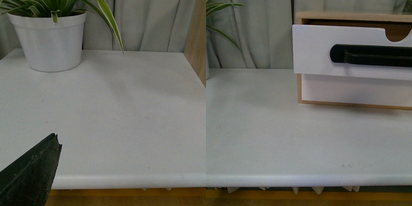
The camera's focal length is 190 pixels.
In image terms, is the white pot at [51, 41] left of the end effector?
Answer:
Yes.
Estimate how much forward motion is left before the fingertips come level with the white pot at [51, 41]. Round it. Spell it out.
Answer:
Fourteen inches.
